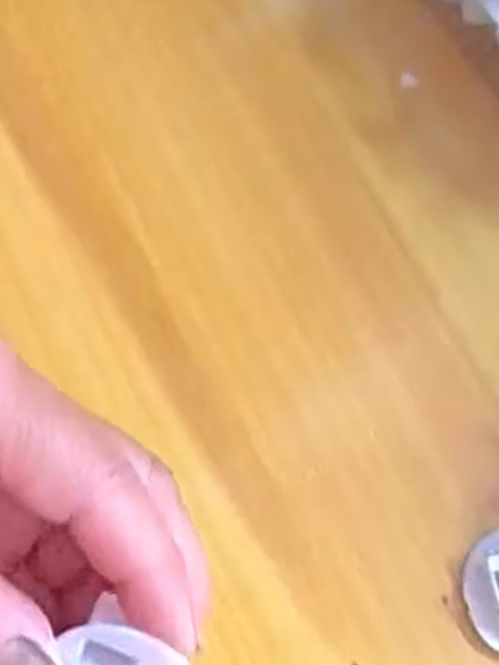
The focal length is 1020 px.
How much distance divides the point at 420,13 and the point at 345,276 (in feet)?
0.296

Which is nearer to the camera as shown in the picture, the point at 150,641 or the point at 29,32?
the point at 150,641

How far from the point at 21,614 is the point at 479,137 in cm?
18.4

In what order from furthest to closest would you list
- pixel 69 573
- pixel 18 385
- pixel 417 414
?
1. pixel 417 414
2. pixel 69 573
3. pixel 18 385

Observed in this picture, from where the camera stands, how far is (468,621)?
258 millimetres

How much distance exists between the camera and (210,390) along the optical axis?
0.893 feet

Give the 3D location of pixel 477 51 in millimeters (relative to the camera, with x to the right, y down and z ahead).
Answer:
(68, -84, 304)

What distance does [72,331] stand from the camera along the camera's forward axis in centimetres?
27.5

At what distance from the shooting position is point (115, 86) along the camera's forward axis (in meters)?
0.298

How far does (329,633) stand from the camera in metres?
0.256

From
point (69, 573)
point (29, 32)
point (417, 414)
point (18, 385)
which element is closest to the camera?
point (18, 385)

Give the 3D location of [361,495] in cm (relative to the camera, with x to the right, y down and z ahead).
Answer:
(2.9, 4.2, 26.7)

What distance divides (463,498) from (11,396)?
0.125m

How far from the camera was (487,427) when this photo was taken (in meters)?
0.272

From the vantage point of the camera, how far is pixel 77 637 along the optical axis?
0.212 m

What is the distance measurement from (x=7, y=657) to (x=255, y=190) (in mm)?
143

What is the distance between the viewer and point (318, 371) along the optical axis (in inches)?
10.79

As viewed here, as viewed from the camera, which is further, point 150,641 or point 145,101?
point 145,101

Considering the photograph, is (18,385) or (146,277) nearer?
(18,385)

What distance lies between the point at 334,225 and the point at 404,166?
0.091 feet

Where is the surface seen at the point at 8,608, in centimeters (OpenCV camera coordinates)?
(-4.9, 5.6, 20.6)

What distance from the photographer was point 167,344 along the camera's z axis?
275mm

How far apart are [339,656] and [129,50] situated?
18.0 cm
